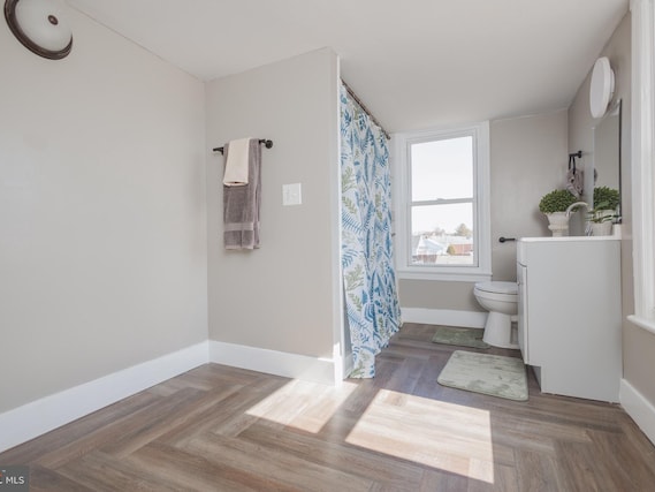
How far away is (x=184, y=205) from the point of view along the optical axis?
234 centimetres

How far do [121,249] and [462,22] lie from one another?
7.31ft

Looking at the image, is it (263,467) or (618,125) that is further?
(618,125)

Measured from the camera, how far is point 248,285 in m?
2.36

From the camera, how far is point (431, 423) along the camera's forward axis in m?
1.65

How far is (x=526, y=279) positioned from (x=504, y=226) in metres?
1.45

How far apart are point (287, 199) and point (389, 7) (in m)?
1.16

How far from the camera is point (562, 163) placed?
3089 mm

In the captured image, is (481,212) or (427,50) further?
(481,212)

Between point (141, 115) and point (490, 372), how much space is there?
8.75 ft

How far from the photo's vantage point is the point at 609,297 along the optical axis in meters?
1.85

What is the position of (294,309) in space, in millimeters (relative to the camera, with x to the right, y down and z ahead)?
(-216, 403, 2211)

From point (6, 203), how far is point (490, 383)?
8.58ft

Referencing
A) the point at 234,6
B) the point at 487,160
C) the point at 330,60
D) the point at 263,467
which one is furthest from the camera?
the point at 487,160

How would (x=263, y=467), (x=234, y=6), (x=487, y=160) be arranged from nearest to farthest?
1. (x=263, y=467)
2. (x=234, y=6)
3. (x=487, y=160)

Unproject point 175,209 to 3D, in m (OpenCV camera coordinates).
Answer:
(-1.01, -0.24, 2.27)

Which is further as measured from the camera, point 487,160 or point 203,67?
point 487,160

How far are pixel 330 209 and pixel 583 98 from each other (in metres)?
2.09

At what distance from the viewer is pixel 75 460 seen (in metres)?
1.36

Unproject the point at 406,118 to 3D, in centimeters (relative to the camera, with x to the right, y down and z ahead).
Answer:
(73, -117, 322)

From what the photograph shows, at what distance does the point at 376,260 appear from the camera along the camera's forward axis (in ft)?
9.54

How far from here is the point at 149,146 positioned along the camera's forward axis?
209 centimetres

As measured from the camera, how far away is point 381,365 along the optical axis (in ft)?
7.94
